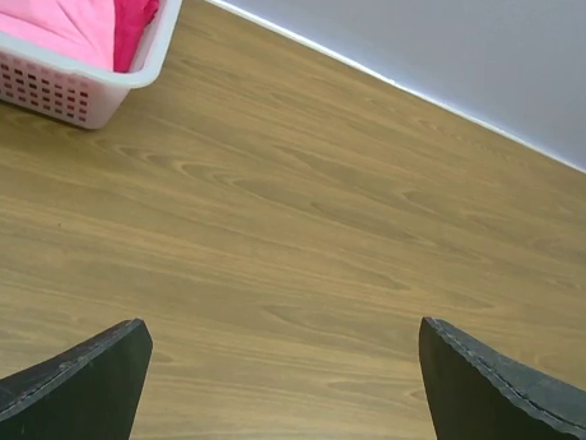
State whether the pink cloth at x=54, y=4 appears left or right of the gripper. Left.
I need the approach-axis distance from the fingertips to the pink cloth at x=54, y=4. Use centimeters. 38.3 centimeters.
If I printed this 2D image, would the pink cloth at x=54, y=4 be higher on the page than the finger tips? Yes.
